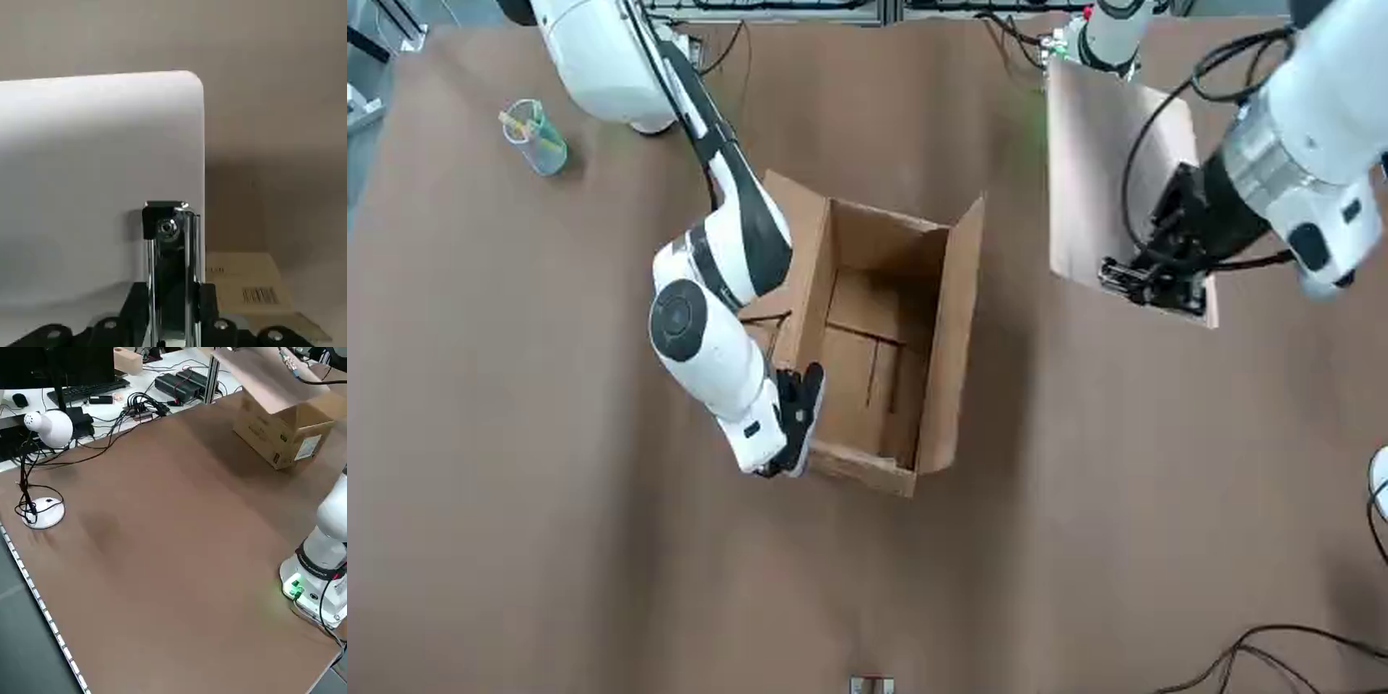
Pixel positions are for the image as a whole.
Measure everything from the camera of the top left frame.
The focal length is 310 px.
Prompt: what correction lines the end effector up with the silver clip at (168, 267)? horizontal and vertical
Reply in plain English.
Response: I'd say 0 cm to the left and 2 cm up.

